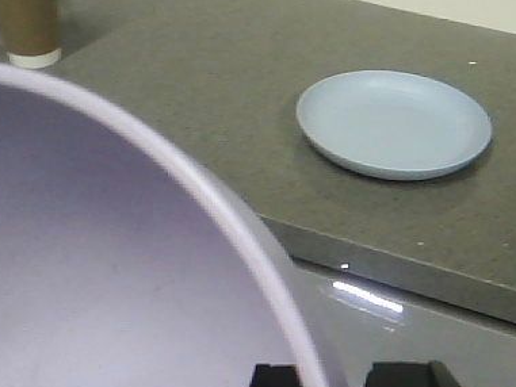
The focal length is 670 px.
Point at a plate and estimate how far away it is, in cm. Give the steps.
Location: (382, 123)
Edge pixels: (299, 125), (490, 125)
Size in the image = 490 - 299 = 191 px
True size ≈ 22.4 cm
Distance from the camera = focal length · true size / size in the image = 670 · 22.4 / 191 = 78.6 cm
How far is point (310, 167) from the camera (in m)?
0.732
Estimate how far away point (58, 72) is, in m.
0.832
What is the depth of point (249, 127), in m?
0.781
